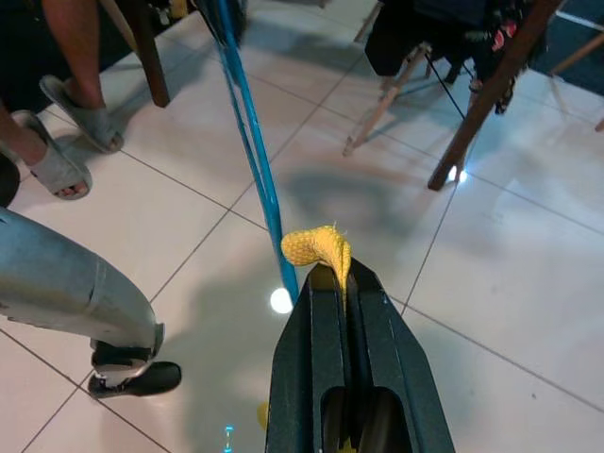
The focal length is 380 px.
I'd like to know which is nearer the camera: the spot at x=499, y=17 or the spot at x=282, y=346. Reply in plain English.
Should be the spot at x=282, y=346.
What distance is the spot at x=430, y=272 from the camera at? [meters] Reply in plain English.
Around 0.979 metres.
Okay, how far behind the spot at x=100, y=343 does the spot at x=144, y=109 sit? [meters] Reply in plain English.
About 0.706 metres further away.
How far back from the lens is the spot at x=509, y=198? [meters] Reply in plain English.
Maybe 1.139 metres.
What's the camera depth reading for the spot at x=532, y=207? [meters] Reply in plain English.
Its depth is about 1.128 metres.
